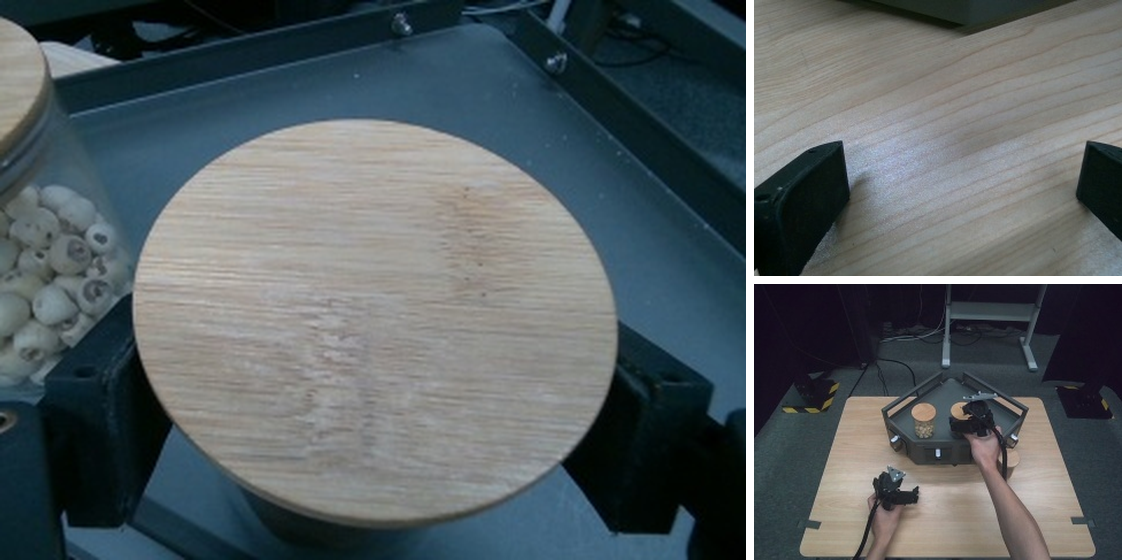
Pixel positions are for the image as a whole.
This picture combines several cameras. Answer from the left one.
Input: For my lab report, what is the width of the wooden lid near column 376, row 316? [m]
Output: 0.062
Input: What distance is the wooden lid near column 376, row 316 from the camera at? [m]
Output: 0.065
